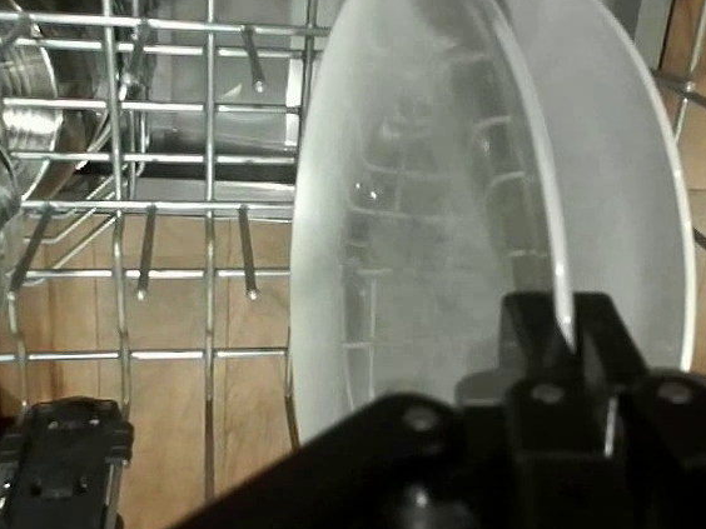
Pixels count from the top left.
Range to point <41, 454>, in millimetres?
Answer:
429 millimetres
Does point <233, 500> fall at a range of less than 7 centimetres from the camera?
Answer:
no
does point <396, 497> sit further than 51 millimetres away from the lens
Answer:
yes
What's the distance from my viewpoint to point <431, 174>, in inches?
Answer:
10.1 inches
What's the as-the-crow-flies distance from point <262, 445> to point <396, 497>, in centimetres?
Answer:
113.7 centimetres
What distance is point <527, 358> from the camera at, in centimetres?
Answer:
14.4 centimetres
